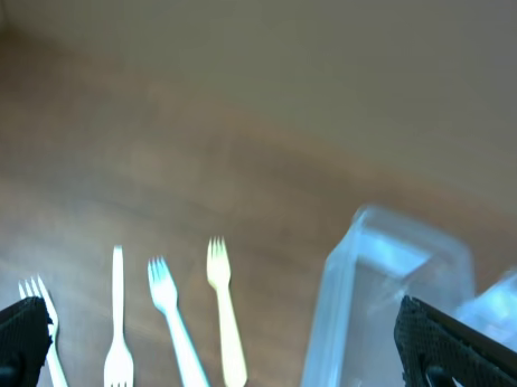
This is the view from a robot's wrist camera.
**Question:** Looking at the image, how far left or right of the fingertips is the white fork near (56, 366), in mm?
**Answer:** left: 159

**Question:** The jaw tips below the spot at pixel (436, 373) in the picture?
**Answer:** no

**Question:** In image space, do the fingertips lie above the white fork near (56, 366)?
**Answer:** yes

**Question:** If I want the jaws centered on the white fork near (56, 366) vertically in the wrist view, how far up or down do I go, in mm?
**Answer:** down: 230

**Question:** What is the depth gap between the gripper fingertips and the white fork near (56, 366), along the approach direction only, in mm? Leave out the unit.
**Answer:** 160

